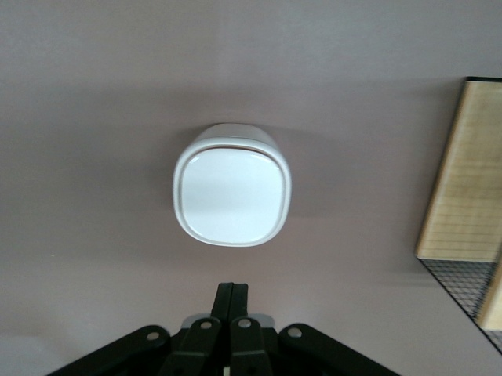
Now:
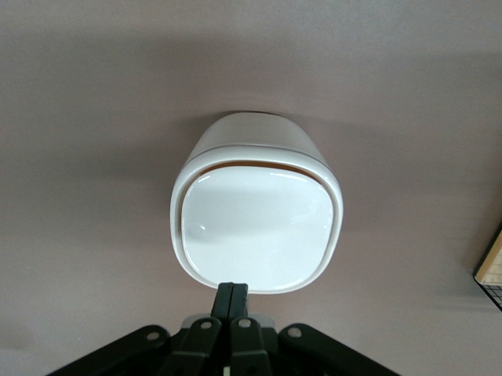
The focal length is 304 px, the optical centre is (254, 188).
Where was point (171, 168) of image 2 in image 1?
[171, 168]
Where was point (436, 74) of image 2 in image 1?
[361, 95]
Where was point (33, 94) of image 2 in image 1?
[70, 112]
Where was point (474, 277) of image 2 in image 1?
[415, 253]
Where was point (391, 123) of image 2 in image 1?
[333, 130]
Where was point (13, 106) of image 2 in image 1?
[54, 122]
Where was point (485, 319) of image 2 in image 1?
[429, 293]
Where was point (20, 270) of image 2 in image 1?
[42, 259]
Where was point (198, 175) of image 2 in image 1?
[193, 157]
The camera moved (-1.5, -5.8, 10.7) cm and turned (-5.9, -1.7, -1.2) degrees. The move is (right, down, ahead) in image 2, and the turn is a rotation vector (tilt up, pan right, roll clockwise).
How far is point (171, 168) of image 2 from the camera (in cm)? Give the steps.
In image 1: (171, 168)
Lens distortion: small
Without the rotation = (171, 168) rotated by (5.9, 1.7, 1.2) degrees = (180, 135)
Disparity in y = 135 - 168 = -33 px
Pixels from centre = 135 - 188 = -53 px
Depth = (focal length * move down - pixels from centre * move ahead) / disparity = (304 * (-5.8) - (-53) * 10.7) / (-33) = (-1763.2 - (-567.1)) / (-33) = -1196.1 / (-33) = 36.2 cm
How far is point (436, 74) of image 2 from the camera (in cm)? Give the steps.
In image 1: (361, 95)
Lens distortion: small
Without the rotation = (361, 95) rotated by (5.9, 1.7, 1.2) degrees = (378, 61)
Disparity in x = 378 - 436 = -58 px
Pixels from centre = 378 - 254 = 124 px
Depth = (focal length * move right - pixels from centre * move ahead) / disparity = (304 * (-1.5) - 124 * 10.7) / (-58) = (-456 - 1326.8) / (-58) = -1782.8 / (-58) = 30.7 cm
